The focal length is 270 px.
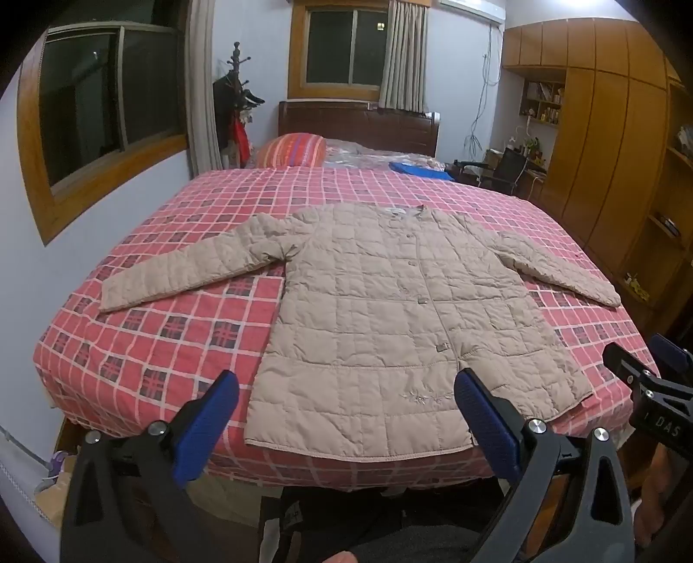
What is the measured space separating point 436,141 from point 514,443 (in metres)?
3.29

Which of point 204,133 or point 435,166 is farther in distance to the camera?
point 435,166

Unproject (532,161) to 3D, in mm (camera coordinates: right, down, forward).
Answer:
(2223, -1598, 2299)

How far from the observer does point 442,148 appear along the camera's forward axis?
269.9cm

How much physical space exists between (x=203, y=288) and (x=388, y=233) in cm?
38.6

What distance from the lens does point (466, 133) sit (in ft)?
8.32

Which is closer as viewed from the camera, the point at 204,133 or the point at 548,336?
the point at 548,336

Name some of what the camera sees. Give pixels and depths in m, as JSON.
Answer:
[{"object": "beige quilted jacket", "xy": [390, 303], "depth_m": 0.401}]

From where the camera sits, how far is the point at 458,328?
0.36 meters

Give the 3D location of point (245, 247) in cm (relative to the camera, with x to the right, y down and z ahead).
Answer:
(-19.0, -9.2, 47.9)

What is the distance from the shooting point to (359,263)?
1.524ft

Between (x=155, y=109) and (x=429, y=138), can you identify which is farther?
(x=429, y=138)

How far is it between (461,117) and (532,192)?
4.358ft

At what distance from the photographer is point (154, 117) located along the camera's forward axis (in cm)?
130.4

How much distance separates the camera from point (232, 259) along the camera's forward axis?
1.475ft

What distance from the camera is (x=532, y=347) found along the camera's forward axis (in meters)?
0.34

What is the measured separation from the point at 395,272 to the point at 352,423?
0.906 ft

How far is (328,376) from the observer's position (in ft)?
0.98
